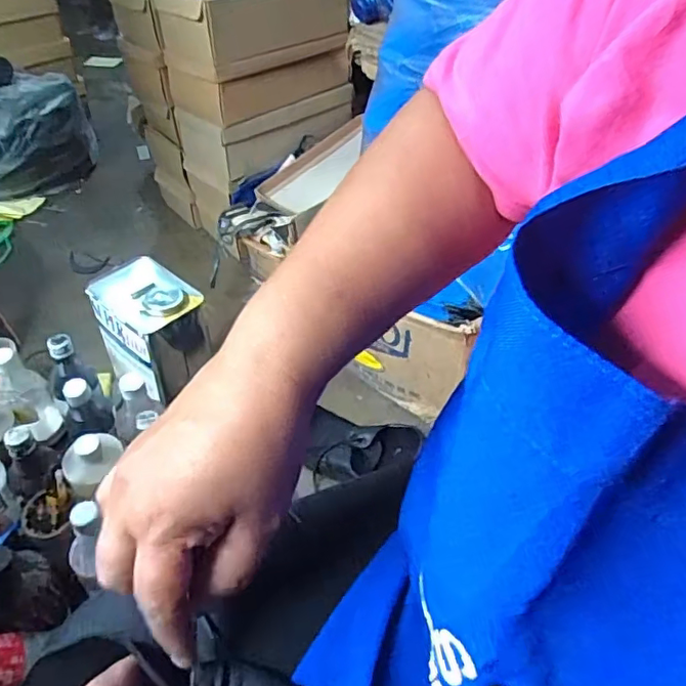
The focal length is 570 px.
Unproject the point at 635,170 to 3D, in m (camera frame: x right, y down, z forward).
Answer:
(0.090, -0.054, 0.182)

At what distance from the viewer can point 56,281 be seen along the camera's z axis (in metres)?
1.13

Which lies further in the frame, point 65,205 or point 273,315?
point 65,205

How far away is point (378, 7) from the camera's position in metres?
1.00

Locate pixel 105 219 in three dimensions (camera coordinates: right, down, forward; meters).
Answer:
(-0.602, -0.314, 1.392)

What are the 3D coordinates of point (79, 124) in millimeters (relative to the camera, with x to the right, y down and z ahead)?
(-677, -562, 1385)

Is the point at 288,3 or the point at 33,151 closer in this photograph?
the point at 288,3

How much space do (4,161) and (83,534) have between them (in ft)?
3.49

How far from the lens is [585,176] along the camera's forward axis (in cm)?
19.5

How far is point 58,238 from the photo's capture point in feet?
4.17

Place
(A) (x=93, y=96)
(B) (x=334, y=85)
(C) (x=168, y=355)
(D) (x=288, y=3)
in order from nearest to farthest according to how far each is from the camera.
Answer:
(C) (x=168, y=355), (D) (x=288, y=3), (B) (x=334, y=85), (A) (x=93, y=96)

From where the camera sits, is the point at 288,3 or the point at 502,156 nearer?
the point at 502,156

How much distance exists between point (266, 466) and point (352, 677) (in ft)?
0.37

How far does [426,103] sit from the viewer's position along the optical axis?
0.30m

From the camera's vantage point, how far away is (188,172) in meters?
1.15

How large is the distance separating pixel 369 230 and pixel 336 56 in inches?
36.94

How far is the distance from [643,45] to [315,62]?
1.00 m

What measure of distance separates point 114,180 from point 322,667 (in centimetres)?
146.9

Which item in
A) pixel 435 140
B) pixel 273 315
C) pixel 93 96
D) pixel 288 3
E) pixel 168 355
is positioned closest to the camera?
pixel 273 315

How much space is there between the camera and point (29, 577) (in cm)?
60.8

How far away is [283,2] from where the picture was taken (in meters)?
0.96

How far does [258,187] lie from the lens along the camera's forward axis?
41.51 inches

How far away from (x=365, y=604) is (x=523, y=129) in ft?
0.77
